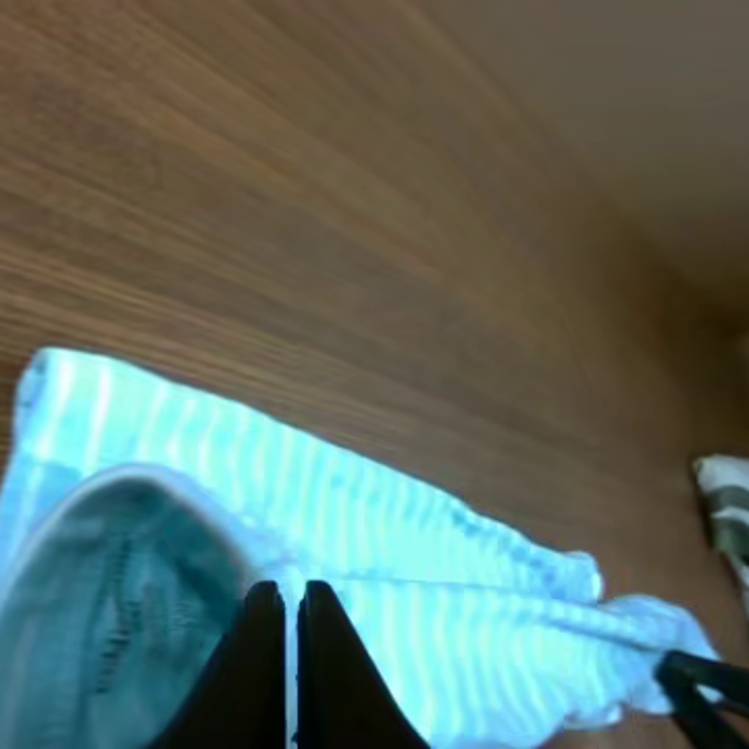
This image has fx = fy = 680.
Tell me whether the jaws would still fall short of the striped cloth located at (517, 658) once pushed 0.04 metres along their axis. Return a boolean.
true
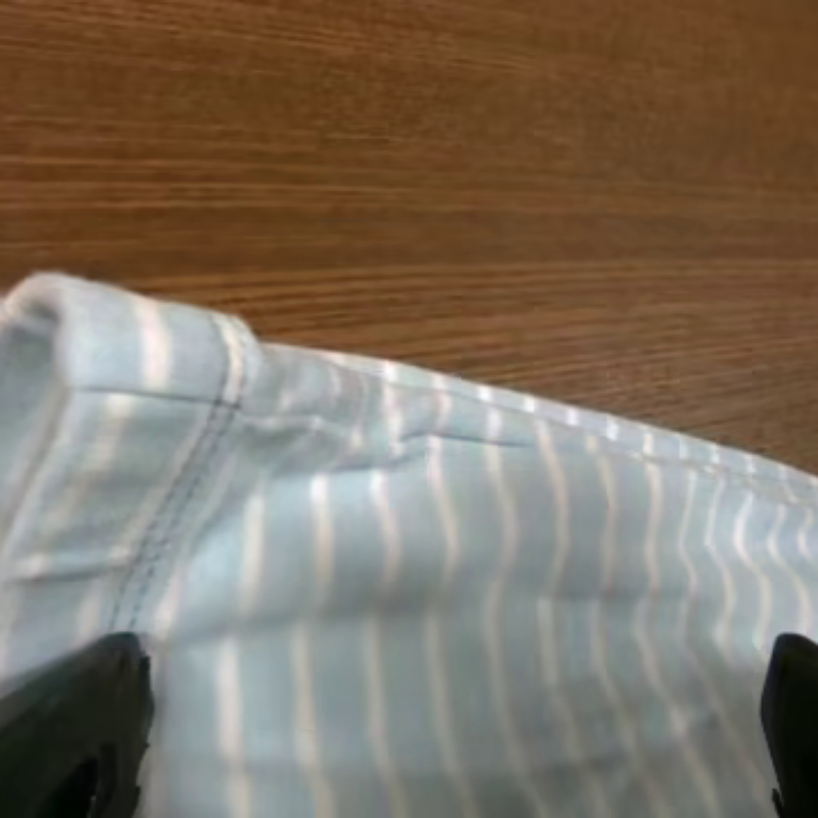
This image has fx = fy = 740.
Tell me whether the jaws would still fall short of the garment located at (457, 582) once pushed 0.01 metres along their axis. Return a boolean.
true
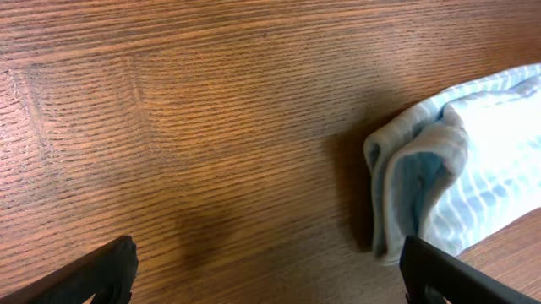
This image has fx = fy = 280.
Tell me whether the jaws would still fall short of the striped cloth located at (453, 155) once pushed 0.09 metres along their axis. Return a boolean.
false
